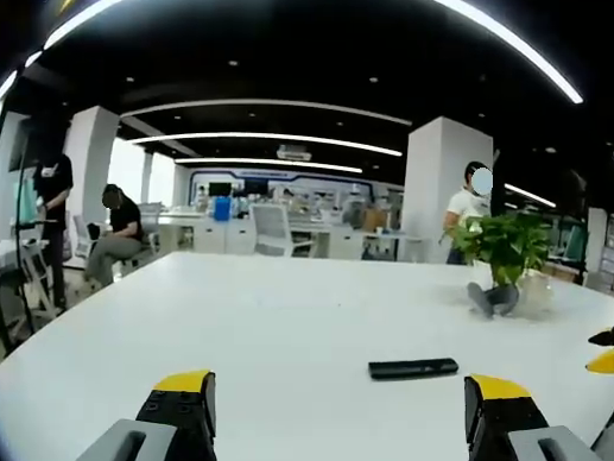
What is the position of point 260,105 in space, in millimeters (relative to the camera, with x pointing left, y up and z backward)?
(630, 1585, -2883)

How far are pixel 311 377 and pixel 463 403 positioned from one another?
0.228 m

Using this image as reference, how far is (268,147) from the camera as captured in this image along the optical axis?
4.399 meters

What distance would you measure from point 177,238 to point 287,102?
1.957 m

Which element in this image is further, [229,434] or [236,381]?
[236,381]

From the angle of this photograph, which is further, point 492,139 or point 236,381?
point 492,139

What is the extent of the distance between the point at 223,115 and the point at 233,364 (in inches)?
138.19

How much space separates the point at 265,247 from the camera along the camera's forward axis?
206.0 centimetres

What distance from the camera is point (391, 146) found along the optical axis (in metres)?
3.917

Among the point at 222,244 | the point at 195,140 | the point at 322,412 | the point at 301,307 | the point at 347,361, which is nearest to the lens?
the point at 322,412

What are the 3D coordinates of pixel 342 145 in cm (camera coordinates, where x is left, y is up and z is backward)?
(-57.3, 145.6, -409.8)

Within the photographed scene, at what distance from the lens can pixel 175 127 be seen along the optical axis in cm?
333.6

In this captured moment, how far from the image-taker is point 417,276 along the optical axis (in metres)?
0.938

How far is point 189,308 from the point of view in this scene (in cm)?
52.4

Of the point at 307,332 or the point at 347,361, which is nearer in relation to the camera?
the point at 347,361

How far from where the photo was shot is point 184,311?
501mm

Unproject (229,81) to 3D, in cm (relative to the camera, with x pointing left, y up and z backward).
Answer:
(85.6, 155.3, -221.4)

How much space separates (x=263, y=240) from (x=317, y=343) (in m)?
1.702

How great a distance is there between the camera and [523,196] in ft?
9.897

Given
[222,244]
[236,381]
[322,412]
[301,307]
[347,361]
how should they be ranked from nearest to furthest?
[322,412] → [236,381] → [347,361] → [301,307] → [222,244]

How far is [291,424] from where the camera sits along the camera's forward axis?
22.7 cm

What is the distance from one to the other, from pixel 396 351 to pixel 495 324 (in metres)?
0.318

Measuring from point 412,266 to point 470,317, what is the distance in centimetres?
61.8
